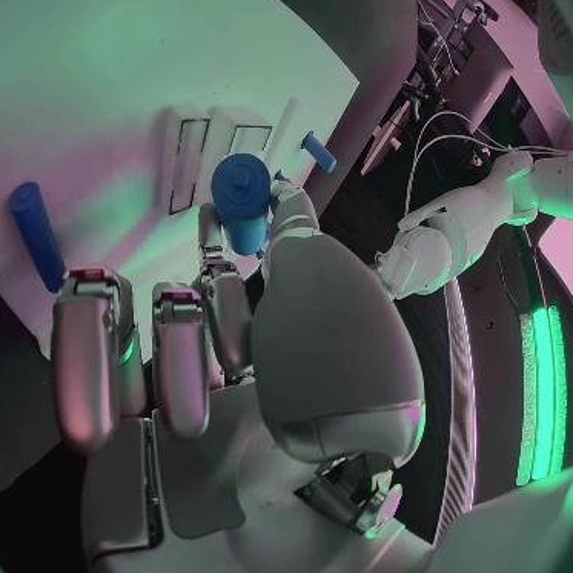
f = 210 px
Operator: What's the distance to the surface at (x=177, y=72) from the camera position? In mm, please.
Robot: Its depth is about 67 millimeters.
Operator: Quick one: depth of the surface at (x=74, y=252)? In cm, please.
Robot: 7.7 centimeters or so.
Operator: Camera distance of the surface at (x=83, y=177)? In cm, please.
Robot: It's roughly 6.0 centimeters from the lens.
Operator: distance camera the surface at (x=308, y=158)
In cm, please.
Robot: Its depth is about 27.2 centimeters.
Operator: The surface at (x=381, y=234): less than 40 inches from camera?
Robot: nope
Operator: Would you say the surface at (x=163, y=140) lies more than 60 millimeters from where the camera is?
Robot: yep
